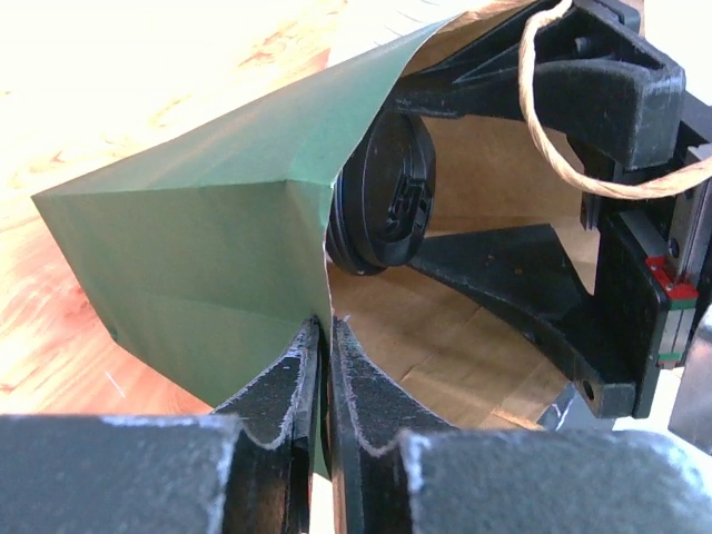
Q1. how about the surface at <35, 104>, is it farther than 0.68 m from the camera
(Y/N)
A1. N

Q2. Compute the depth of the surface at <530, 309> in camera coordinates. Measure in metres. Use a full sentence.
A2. Relative to the camera, the surface at <530, 309> sits at a depth of 0.203 m.

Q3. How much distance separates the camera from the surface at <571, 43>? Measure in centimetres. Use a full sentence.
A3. The depth of the surface at <571, 43> is 15.8 cm.

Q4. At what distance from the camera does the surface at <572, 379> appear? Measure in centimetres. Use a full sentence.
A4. From where the picture was taken, the surface at <572, 379> is about 19.2 cm away.

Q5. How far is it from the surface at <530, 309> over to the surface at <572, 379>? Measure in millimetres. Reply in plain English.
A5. Straight-line distance, the surface at <530, 309> to the surface at <572, 379>: 31 mm.

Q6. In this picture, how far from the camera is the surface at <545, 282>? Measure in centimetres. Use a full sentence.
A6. The surface at <545, 282> appears at a camera distance of 21.4 cm.

